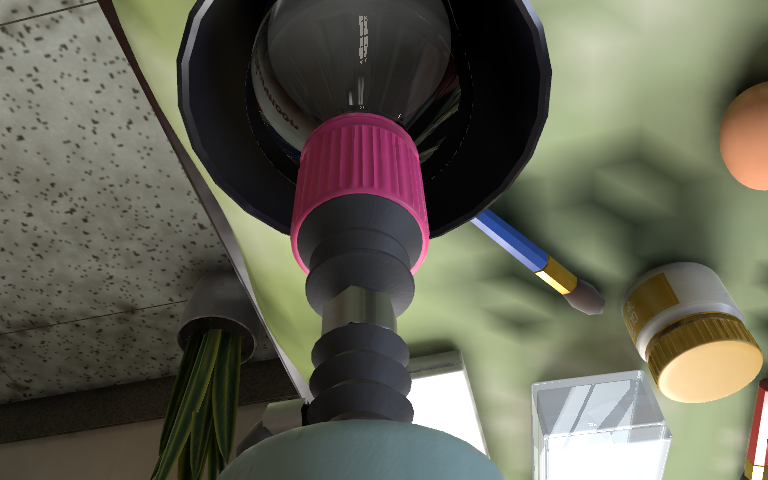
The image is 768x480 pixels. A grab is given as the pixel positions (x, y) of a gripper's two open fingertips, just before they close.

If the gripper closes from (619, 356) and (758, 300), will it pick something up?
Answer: Yes

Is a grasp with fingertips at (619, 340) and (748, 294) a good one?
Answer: Yes

